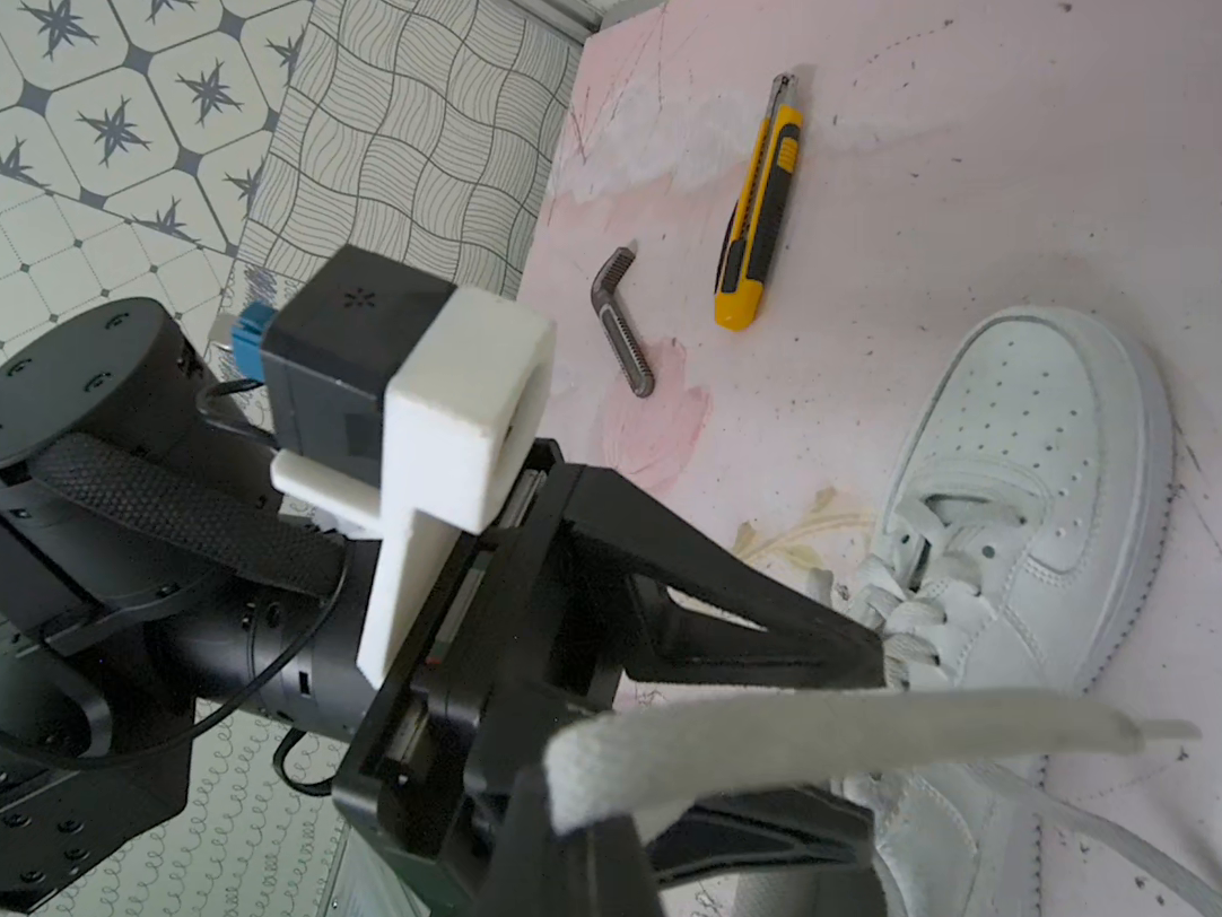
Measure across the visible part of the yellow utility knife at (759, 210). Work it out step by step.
Physical span ≈ 15.6 cm
Edges: (728, 329), (794, 77)
Span in pixels = √((794 − 728)² + (329 − 77)²) = 260 px
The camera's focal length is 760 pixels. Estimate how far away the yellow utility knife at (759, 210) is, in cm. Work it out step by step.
Depth = focal length × physical span ÷ span in pixels = 760 × 15.6 ÷ 260 = 45.6 cm
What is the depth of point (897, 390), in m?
0.381
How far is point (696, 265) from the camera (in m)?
0.535
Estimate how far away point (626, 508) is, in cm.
19.7
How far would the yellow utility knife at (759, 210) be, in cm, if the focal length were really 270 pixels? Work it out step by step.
Depth = focal length × physical span ÷ span in pixels = 270 × 15.6 ÷ 260 = 16.2 cm
